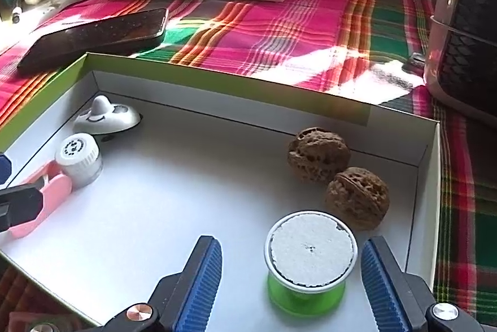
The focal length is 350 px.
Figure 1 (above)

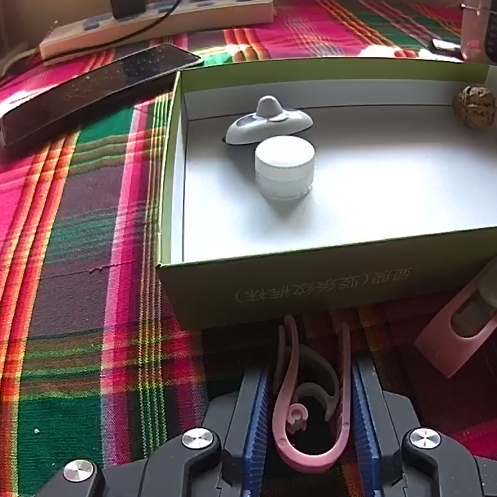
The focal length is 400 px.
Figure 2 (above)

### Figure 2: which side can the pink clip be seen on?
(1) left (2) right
(2)

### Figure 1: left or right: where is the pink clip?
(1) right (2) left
(2)

